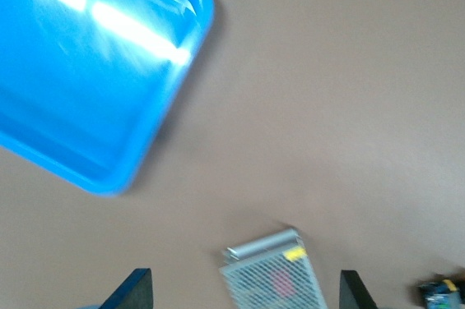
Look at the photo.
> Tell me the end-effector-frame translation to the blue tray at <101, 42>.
left: 17.7 cm / up: 18.6 cm / forward: 21.2 cm
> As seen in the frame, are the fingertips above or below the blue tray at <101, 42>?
below
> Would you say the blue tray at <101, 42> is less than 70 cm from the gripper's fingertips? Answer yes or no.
yes
